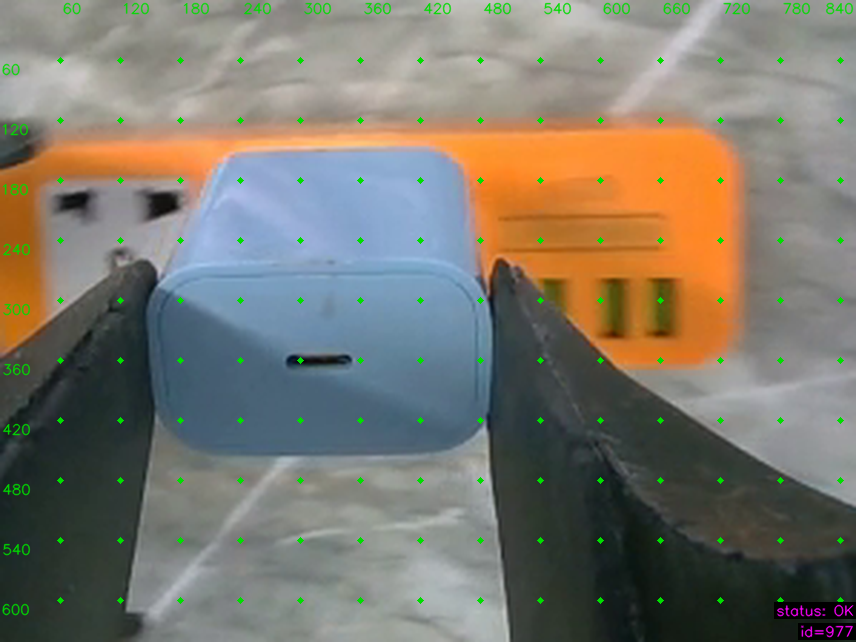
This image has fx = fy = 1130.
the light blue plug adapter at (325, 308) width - 1.6 in.
